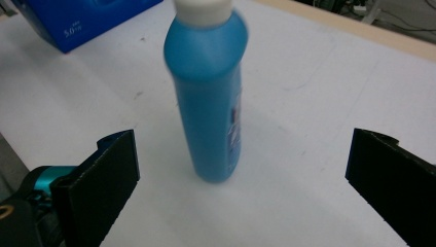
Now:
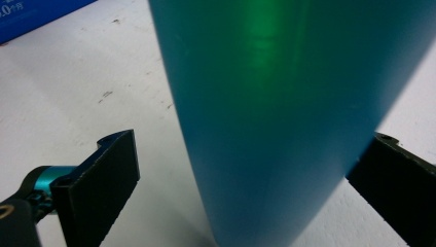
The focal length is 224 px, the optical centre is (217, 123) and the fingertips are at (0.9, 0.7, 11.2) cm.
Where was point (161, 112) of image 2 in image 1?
[172, 108]
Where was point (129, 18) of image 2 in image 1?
[152, 37]
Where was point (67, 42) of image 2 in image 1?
[109, 54]
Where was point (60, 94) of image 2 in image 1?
[108, 92]
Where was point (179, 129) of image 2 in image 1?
[181, 124]
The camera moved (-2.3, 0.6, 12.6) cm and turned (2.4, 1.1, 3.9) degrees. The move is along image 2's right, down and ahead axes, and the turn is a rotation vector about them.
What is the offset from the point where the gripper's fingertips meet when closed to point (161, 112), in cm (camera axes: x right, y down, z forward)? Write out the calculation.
Same point in image 1: (172, 108)
Lens distortion: small
Without the rotation = (172, 108) rotated by (-2.4, -1.1, -3.9) degrees = (167, 121)
Parallax in y = 121 - 112 = 9 px, too small to triangulate
Depth ≈ 19.1 cm
Right of the camera = (x - centre x) * depth / focal length = (161 - 217) * 19.1 / 224 = -4.8 cm
Down from the camera = (y - centre y) * depth / focal length = (112 - 123) * 19.1 / 224 = -0.9 cm
From the fingertips = (right, down, depth) - fingertips = (-4.8, -0.9, 19.1) - (0.9, 0.7, 11.2) = (-5.7, -1.6, 7.9) cm
Would closing now pinch that exact spot? no
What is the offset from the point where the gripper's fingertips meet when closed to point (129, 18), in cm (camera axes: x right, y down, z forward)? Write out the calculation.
Same point in image 1: (152, 37)
Lens distortion: small
Without the rotation = (152, 37) rotated by (-2.4, -1.1, -3.9) degrees = (143, 52)
Parallax in y = 52 - 18 = 34 px
Pixels from centre = 52 - 123 = -71 px
Depth = (focal length * move down - pixels from centre * move ahead) / parallax = (224 * 0.6 - (-71) * 12.6) / 34 = (134.4 - (-894.6)) / 34 = 1029 / 34 = 30.3 cm
Right of the camera ≈ -12.1 cm
Down from the camera ≈ -14.3 cm
From the fingertips = (right, down, depth) - fingertips = (-12.1, -14.3, 30.3) - (0.9, 0.7, 11.2) = (-13.0, -15.0, 19.1) cm
Would closing now pinch that exact spot? no
